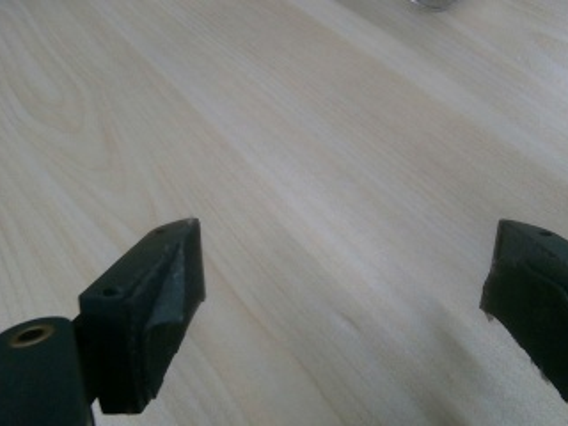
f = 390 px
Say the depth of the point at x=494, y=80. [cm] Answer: About 16.7 centimeters.
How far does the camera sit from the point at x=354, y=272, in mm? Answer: Somewhere near 136 millimeters.
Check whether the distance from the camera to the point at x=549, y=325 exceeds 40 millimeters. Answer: Yes
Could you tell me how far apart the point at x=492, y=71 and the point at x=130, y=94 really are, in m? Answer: I get 0.172 meters.
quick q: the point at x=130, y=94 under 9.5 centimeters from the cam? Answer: No
